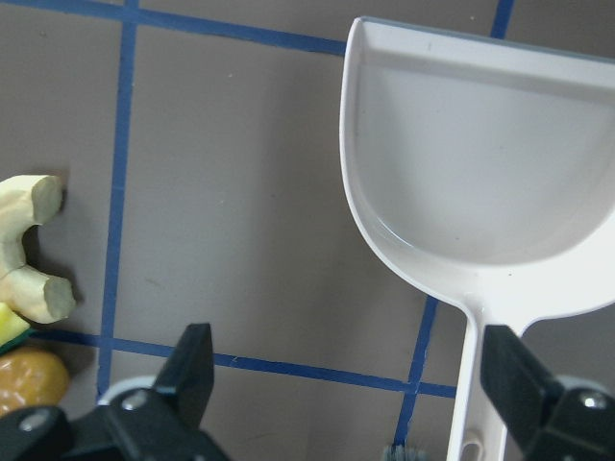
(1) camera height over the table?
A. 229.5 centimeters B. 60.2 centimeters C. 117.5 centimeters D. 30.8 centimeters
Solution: D. 30.8 centimeters
